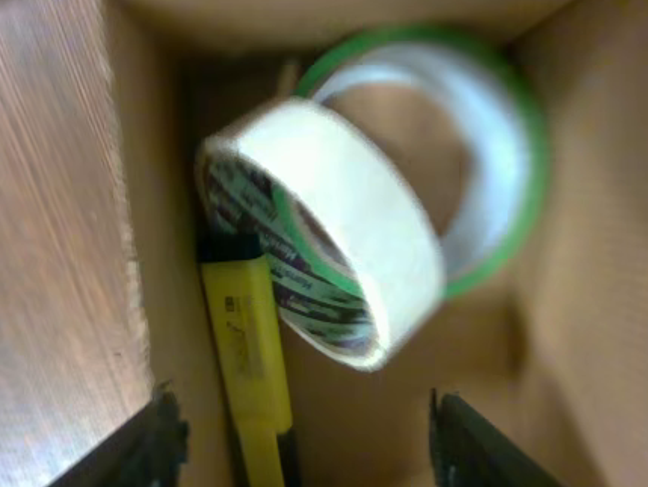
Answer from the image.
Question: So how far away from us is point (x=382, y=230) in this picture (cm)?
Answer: About 13.0 cm.

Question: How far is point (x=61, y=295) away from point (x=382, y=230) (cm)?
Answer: About 15.4 cm.

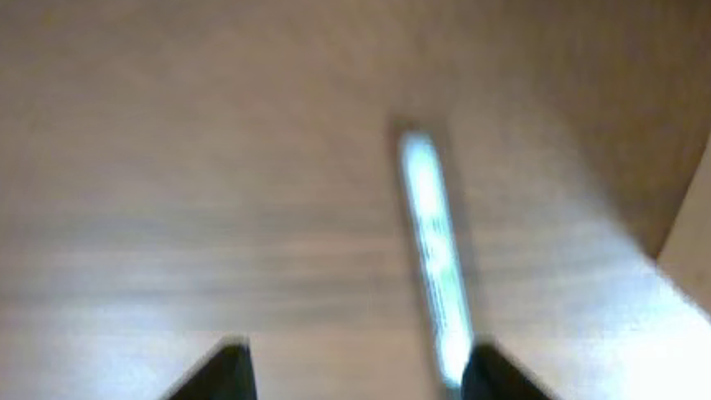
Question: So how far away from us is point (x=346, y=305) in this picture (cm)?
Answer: About 19.5 cm.

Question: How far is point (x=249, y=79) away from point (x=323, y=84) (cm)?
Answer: About 2.4 cm.

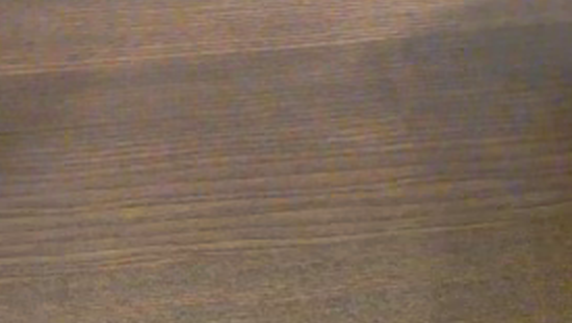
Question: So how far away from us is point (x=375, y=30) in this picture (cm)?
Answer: About 35.2 cm.

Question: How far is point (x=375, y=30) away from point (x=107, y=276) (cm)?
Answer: About 18.0 cm.

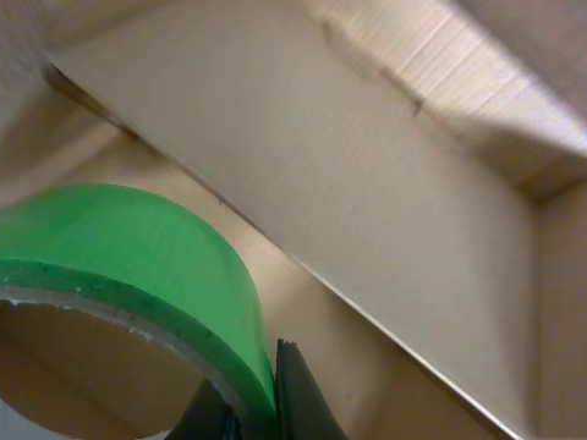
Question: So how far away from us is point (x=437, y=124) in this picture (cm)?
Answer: About 20.7 cm.

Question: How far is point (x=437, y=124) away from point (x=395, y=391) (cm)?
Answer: About 14.9 cm.

